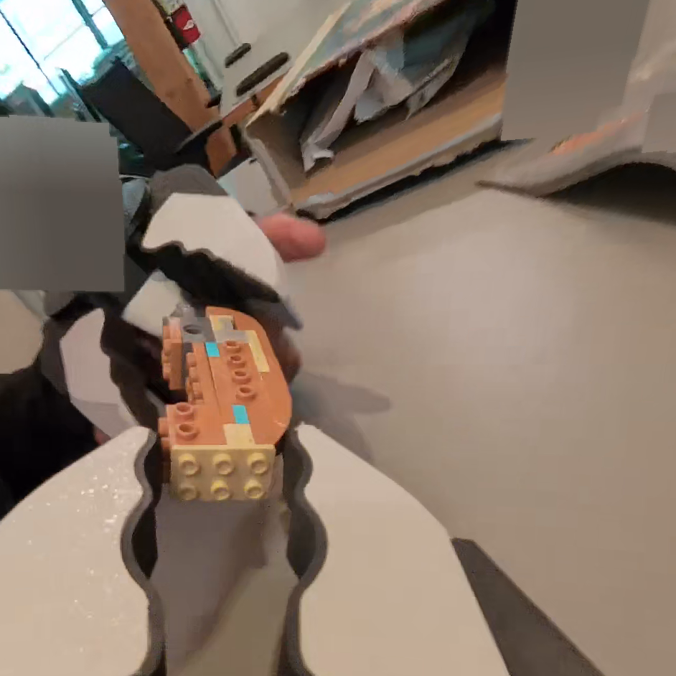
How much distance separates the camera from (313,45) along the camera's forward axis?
0.670 m

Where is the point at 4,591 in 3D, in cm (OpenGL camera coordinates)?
(-4.7, -3.5, -6.8)

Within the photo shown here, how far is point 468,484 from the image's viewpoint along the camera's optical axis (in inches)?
8.74

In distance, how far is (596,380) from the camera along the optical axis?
239 millimetres

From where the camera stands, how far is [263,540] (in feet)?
0.800

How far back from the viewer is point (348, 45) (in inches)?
21.73

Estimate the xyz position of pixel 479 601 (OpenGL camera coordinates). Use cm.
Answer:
(2.0, -3.8, -8.2)

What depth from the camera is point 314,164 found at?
606 millimetres

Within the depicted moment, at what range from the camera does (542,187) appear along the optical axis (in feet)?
1.176

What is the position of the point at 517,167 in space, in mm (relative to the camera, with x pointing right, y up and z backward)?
(98, 91, -400)

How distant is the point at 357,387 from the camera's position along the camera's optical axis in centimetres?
30.5

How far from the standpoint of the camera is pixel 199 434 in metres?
0.128
